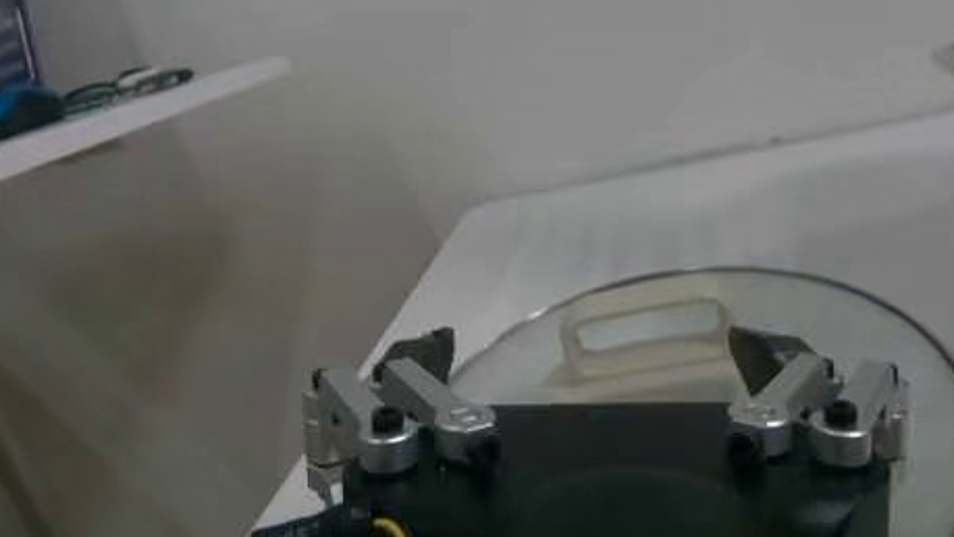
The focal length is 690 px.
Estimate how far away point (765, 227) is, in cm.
52.5
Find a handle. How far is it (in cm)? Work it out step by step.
Pixel: (645, 313)
Endpoints: (637, 285), (651, 369)
Size in pixels = sqrt((651 - 637)**2 + (369 - 285)**2) = 85 px
Physical size ~ 4.2 cm
Distance = focal length * physical size / size in pixels = 690 * 4.2 / 85 = 34.1 cm
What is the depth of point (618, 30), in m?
0.681
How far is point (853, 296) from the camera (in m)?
0.408
